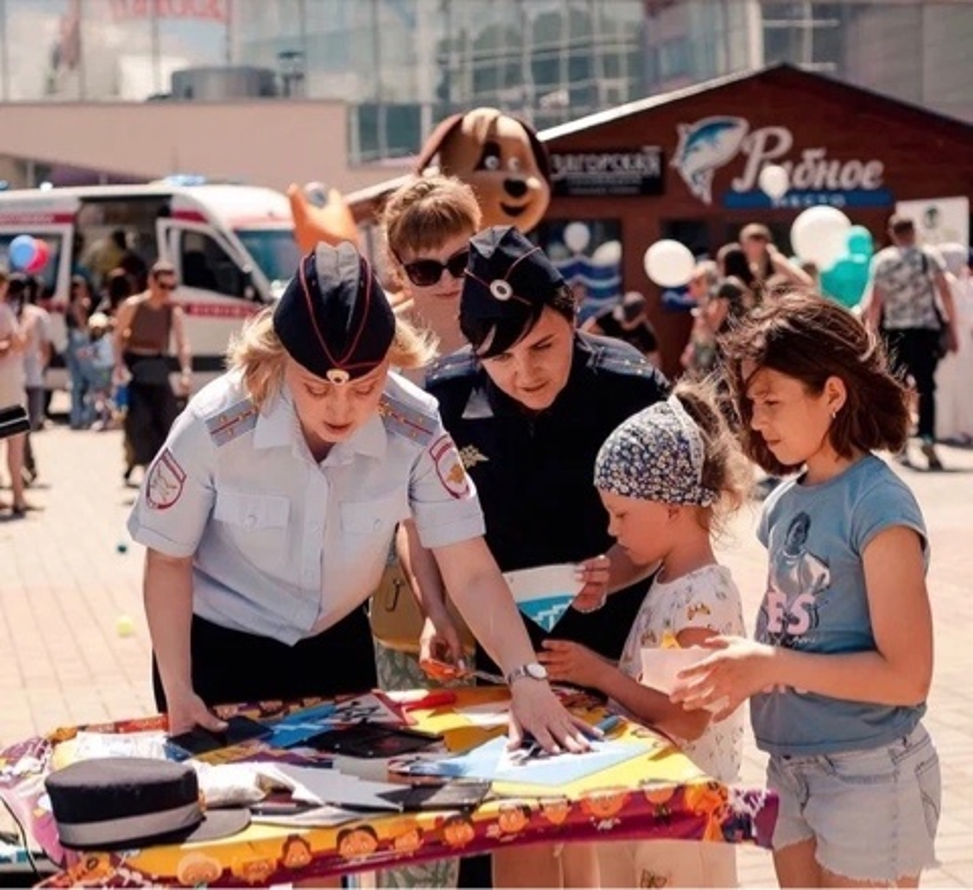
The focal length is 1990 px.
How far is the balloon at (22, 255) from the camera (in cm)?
2098.4
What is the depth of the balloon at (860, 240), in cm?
1721.9
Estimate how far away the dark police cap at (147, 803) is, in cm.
275.0
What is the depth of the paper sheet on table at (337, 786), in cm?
299.6
